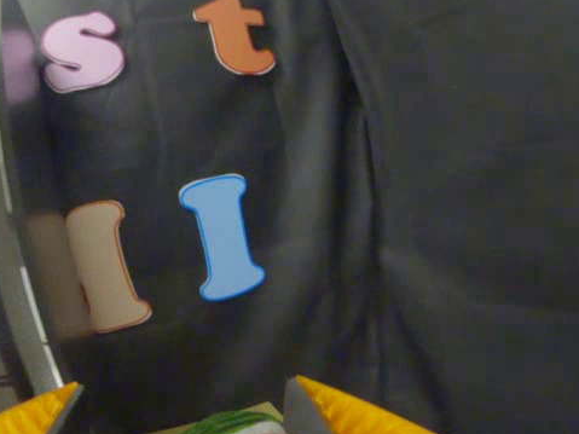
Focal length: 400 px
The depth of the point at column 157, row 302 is 32 in.
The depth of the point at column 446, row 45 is 31 in.
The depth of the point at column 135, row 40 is 31 in.
